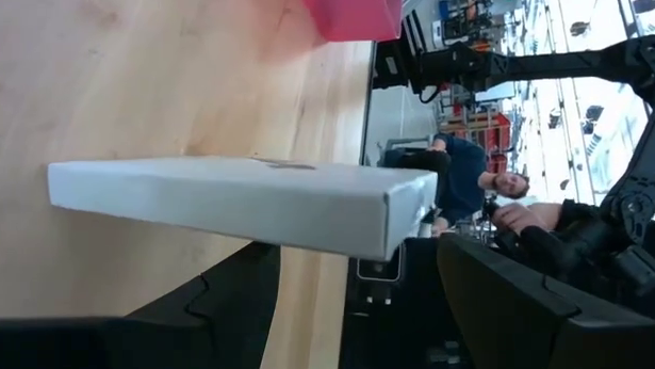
How far is point (15, 125) from me, looking through this camera? No need to be exact. -> 11 centimetres
The card at (243, 205) is less than 6 centimetres from camera, true? (Y/N) -> N
How far away from the viewer does point (348, 111) sit? No need to be exact. -> 39 centimetres
How far off is point (91, 265) from whoever took this picture? No need to be exact. -> 13 centimetres
I need to know which is nearer the camera, point (251, 315) or point (341, 283). -> point (251, 315)
At what distance from the camera does point (277, 267) appear? No need to be exact. -> 10 centimetres
The card at (243, 205) to point (91, 265), how far? No need to be exact. -> 9 centimetres
please estimate depth for point (126, 139)
No need to be exact. -> 15 centimetres
